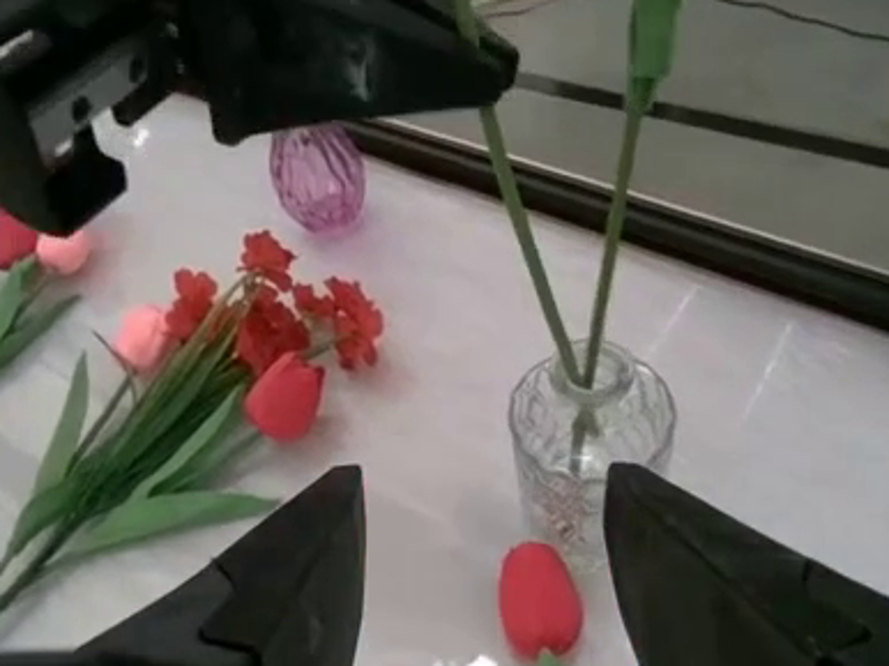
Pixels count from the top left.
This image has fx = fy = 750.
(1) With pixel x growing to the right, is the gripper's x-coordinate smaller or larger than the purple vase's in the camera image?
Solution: larger
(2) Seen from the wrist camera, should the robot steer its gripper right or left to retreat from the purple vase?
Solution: right
